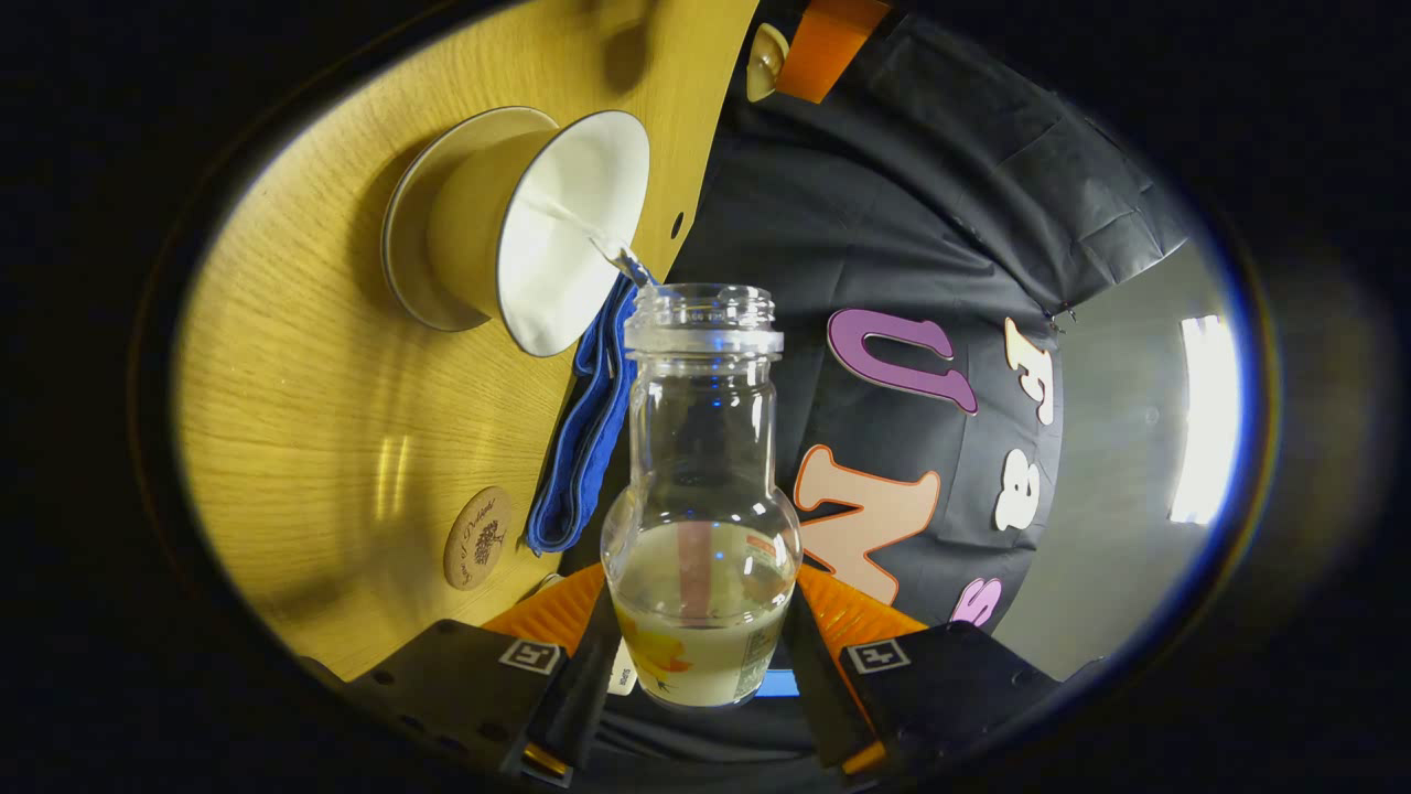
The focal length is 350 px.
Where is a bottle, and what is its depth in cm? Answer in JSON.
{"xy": [702, 553], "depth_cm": 8.7}
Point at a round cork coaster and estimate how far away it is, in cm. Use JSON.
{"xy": [482, 522], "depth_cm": 19.8}
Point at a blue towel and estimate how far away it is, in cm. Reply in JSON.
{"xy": [566, 503], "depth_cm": 31.7}
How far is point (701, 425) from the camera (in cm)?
8.8
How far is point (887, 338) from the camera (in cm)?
62.6
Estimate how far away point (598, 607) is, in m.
0.098
